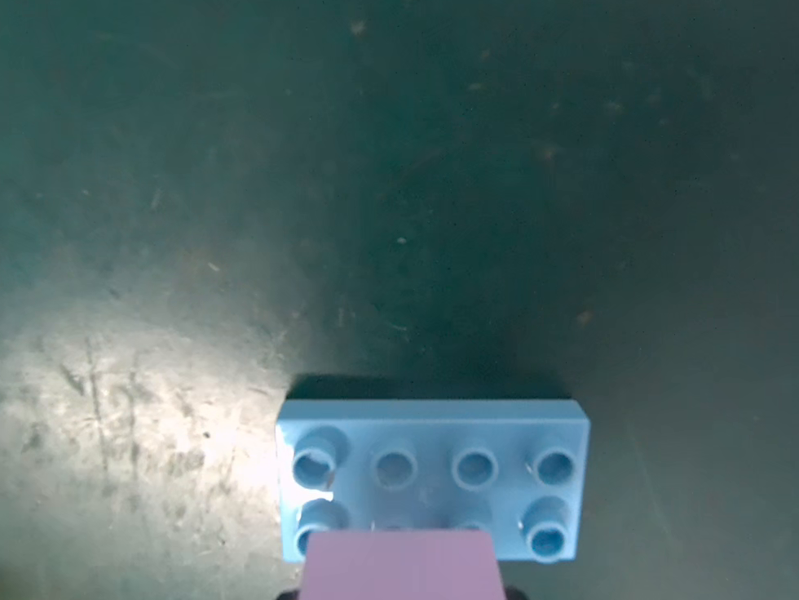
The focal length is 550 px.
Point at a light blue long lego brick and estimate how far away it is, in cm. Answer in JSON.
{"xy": [382, 464], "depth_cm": 10.8}
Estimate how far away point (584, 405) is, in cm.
11.9
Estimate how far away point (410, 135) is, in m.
0.104
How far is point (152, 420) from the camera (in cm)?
11.9
